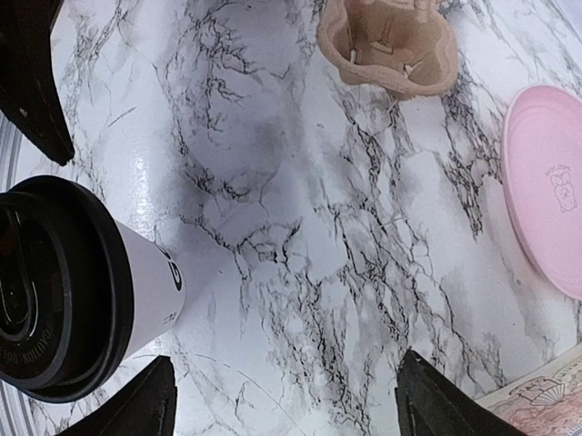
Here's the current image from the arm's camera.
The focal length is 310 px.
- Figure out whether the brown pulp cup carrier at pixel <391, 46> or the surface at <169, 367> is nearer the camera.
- The surface at <169, 367> is the nearer one.
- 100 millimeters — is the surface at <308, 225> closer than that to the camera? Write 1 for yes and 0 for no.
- 0
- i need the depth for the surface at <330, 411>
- It's roughly 18.1 centimeters from the lens.
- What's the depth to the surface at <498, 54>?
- It's about 24.1 centimeters away.
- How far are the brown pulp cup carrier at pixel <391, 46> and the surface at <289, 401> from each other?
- The distance is about 28.7 centimeters.
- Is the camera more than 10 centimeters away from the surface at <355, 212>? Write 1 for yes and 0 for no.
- 1
